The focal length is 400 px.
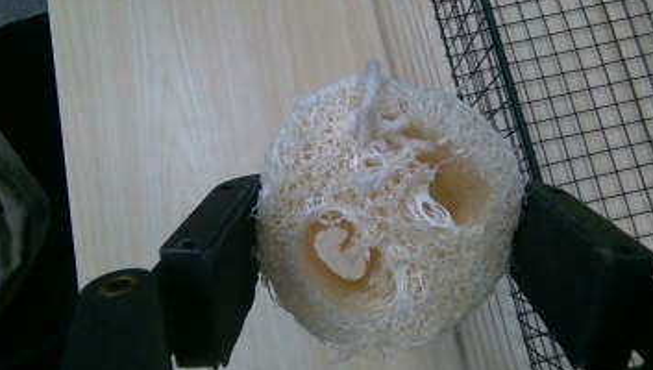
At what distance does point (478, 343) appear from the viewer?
8.77 inches

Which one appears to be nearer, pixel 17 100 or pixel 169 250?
pixel 169 250

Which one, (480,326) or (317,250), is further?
(480,326)

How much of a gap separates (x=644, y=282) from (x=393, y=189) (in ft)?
0.138

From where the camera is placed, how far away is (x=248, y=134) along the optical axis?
248 mm

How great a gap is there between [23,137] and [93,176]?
162mm

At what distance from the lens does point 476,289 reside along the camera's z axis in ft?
0.249

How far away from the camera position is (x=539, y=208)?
78 millimetres

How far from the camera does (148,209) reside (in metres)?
0.245

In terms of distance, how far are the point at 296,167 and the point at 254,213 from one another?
0.061 ft

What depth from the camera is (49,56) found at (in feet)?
1.186

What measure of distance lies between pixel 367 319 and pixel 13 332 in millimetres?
381

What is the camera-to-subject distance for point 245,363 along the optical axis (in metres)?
0.231

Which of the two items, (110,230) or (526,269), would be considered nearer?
(526,269)

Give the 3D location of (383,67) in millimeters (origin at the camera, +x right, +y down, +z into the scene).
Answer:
(36, -73, 247)

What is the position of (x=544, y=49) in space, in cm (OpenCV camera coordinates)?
(13.6, -8.5, 24.1)

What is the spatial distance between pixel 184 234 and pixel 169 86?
21.1 centimetres

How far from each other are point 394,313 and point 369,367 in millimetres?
172

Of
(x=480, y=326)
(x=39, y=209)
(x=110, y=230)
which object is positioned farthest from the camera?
(x=39, y=209)

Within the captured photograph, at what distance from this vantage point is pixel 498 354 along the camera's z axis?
0.221m

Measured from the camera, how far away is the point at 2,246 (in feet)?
1.071

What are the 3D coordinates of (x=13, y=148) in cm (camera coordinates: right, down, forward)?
(-26.3, -3.1, 34.9)

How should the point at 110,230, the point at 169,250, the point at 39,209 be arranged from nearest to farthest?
the point at 169,250 → the point at 110,230 → the point at 39,209
